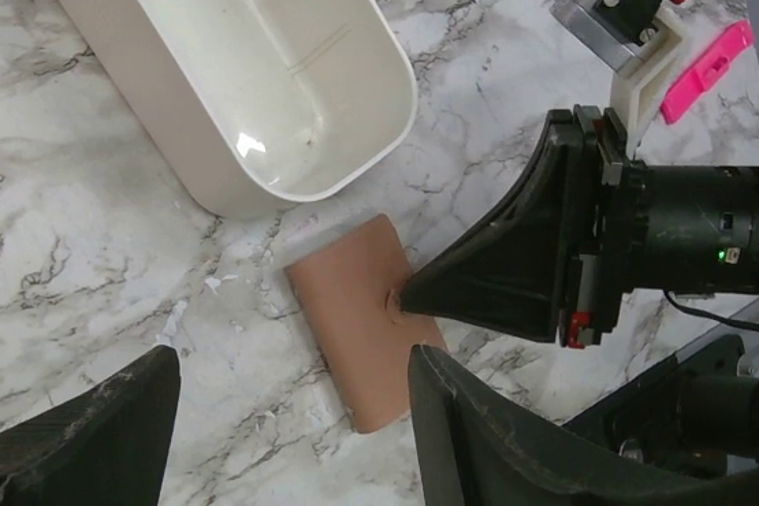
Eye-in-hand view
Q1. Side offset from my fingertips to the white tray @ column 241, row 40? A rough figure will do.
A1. The left/right displacement of the white tray @ column 241, row 40 relative to the tool tip is 4 centimetres left.

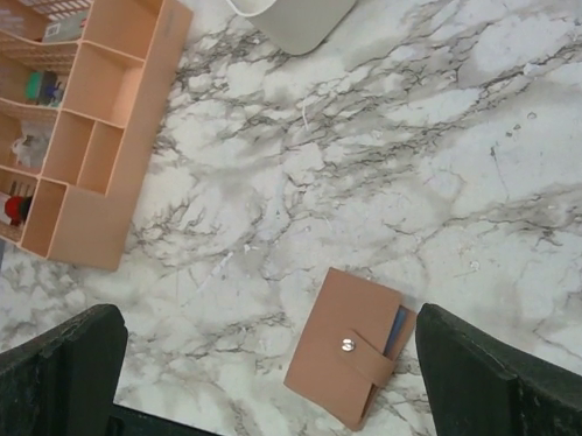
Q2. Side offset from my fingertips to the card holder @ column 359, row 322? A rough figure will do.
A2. The left/right displacement of the card holder @ column 359, row 322 relative to the tool tip is 6 centimetres right.

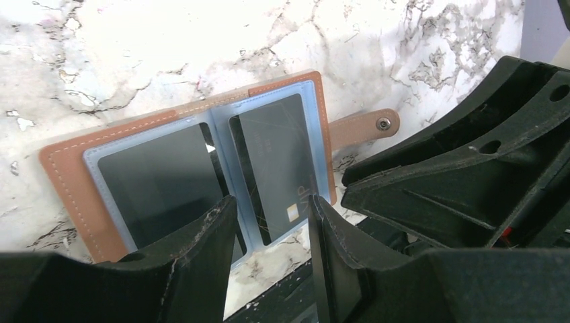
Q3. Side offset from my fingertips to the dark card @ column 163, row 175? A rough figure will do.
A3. The left/right displacement of the dark card @ column 163, row 175 relative to the tool tip is 5 centimetres left.

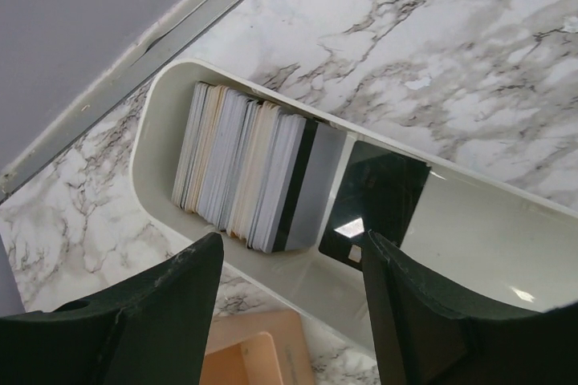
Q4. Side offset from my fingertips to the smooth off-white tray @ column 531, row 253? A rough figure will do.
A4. The left/right displacement of the smooth off-white tray @ column 531, row 253 relative to the tool tip is 14 centimetres right.

